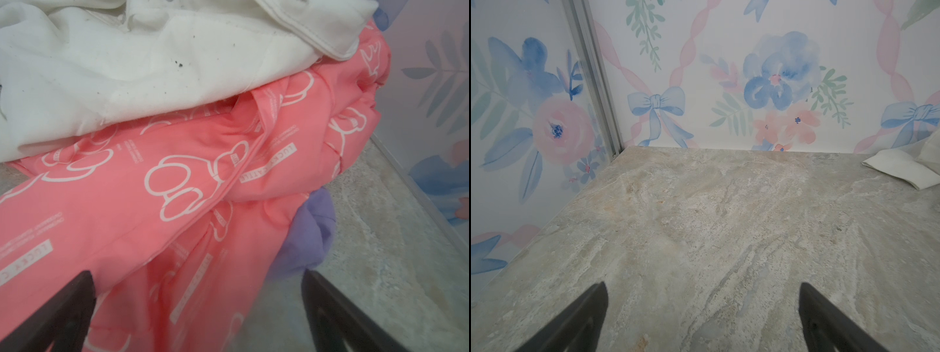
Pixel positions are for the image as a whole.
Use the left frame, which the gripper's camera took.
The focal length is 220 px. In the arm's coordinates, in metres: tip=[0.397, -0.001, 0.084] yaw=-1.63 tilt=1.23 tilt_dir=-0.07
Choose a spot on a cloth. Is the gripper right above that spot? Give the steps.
Cloth: pixel (312, 233)
Where the gripper would land: (196, 307)
Error right in the image ≈ 0.083 m
Error up in the image ≈ 0.041 m
Image right, in the arm's axes = (cos(yaw), sin(yaw)) = (cos(-1.63), sin(-1.63)) = (-0.059, -0.998)
Image up, in the arm's axes = (-sin(yaw), cos(yaw)) = (0.998, -0.059)
Move = error right × image right + error up × image up = 0.083 × (-0.059, -0.998) + 0.041 × (0.998, -0.059) = (0.036, -0.085) m
Target = tip + move = (0.397, -0.001) + (0.036, -0.085) = (0.433, -0.086) m
Length of the move = √(0.036² + (-0.085)²) = 0.092 m
Lined up (within 0.02 m)? 0.092 ≥ 0.02, so no
